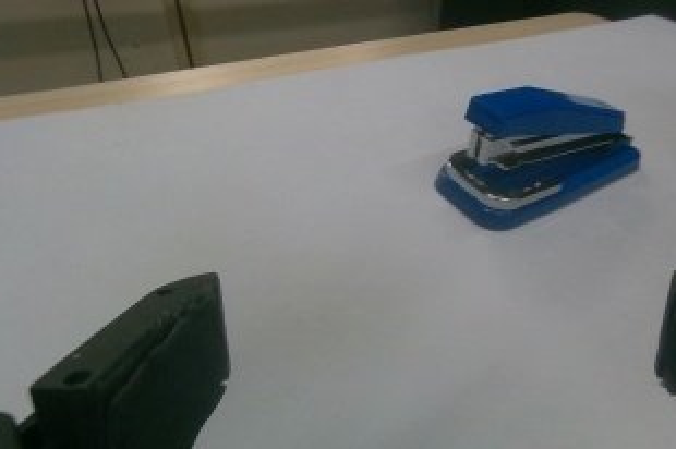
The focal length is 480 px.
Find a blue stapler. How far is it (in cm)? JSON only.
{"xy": [550, 149], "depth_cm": 26.5}
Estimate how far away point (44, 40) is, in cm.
110.6
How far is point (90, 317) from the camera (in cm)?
19.1
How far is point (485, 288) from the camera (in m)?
0.22
